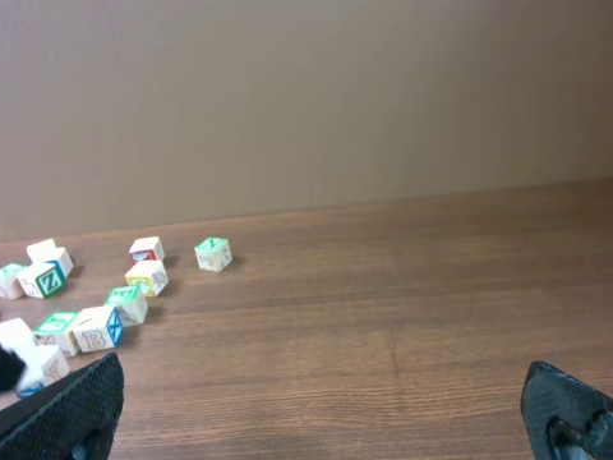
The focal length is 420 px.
Right or left? Which way must the pale cube at <98, 323> be moved for it to appear horizontally centred in the photo?

right

Left or right: which way does the green-faced cube at <215, 257> travel to reach the pale cube at <98, 323> in this shot?

left

Does a forward translation of 50 centimeters carry the gripper's fingertips past the point level with the pale cube at <98, 323>?

yes

Would the gripper's fingertips be past the green-faced cube at <215, 257> after a 50 centimeters push forward?

yes

